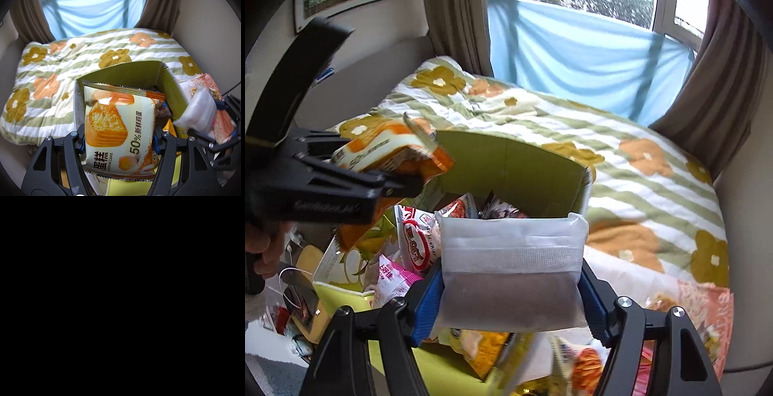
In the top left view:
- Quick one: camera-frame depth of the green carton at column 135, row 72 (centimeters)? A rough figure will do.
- 27 cm
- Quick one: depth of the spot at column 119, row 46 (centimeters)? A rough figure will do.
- 76 cm
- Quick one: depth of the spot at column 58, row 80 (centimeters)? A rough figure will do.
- 57 cm
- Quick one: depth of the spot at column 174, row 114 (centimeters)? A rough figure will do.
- 23 cm
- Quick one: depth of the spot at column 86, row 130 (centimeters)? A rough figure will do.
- 7 cm
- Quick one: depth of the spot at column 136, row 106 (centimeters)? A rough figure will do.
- 8 cm
